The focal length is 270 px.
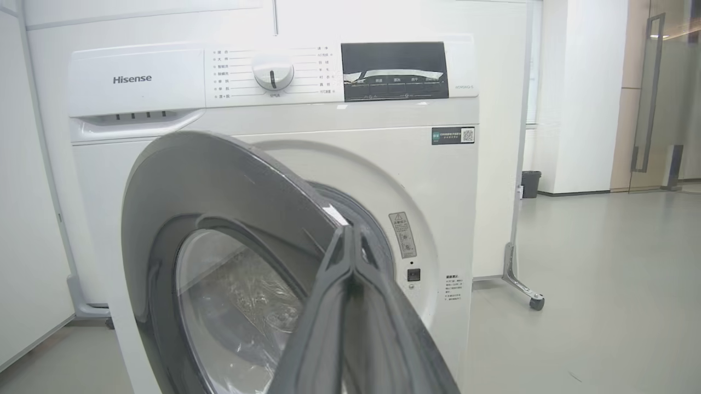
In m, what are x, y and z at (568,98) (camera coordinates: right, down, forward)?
(2.073, -0.875, 2.515)

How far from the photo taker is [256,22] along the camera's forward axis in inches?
27.11

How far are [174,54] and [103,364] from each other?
1.05 m

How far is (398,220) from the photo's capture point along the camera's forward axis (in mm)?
419

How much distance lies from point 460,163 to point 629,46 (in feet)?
11.29

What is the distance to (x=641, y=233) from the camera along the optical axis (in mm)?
1719

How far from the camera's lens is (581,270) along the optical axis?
1337 millimetres

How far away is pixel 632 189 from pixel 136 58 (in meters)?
4.04

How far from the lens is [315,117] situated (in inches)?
14.29

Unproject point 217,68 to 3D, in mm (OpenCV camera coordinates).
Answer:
(-170, -155, 342)

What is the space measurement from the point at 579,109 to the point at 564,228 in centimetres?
140.0

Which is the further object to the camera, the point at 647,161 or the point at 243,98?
the point at 647,161

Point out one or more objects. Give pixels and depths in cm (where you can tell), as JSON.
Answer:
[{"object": "door", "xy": [219, 180]}, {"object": "washing machine", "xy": [328, 137], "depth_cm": 37.0}]

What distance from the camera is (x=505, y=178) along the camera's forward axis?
1117 mm

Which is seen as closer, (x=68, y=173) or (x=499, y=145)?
(x=68, y=173)

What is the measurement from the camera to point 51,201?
82.8cm

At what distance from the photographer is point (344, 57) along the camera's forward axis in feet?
1.17

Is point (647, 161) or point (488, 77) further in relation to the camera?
point (647, 161)
